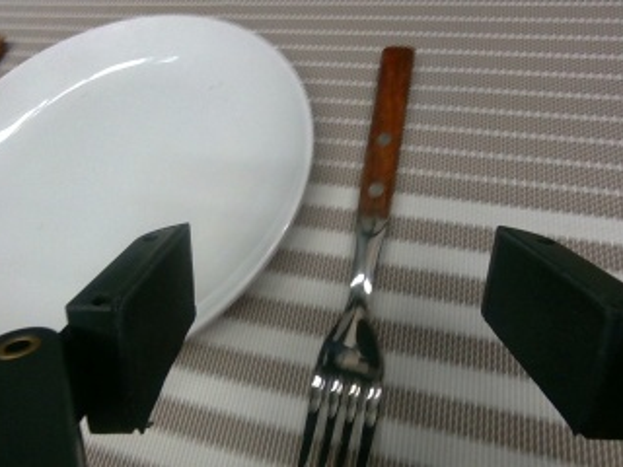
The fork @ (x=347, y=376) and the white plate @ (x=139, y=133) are 0.160 m apart.
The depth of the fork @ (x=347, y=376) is 0.150 m.
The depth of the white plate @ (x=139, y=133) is 0.220 m.
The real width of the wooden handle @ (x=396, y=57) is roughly 0.014 m.
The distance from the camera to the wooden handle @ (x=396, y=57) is 0.208 m.
